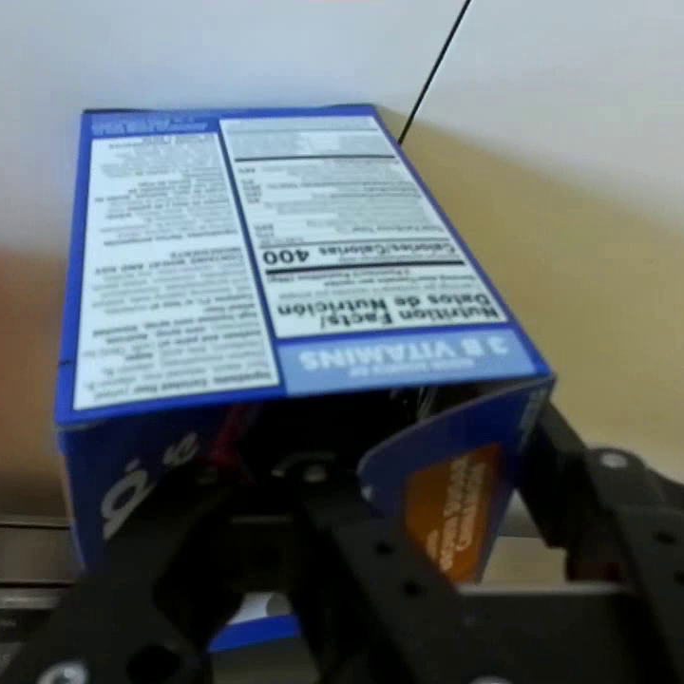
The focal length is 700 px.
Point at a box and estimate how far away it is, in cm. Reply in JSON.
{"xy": [283, 300], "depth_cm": 13.8}
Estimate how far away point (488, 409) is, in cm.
13.3
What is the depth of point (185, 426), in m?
0.119
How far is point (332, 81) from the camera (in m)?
0.229
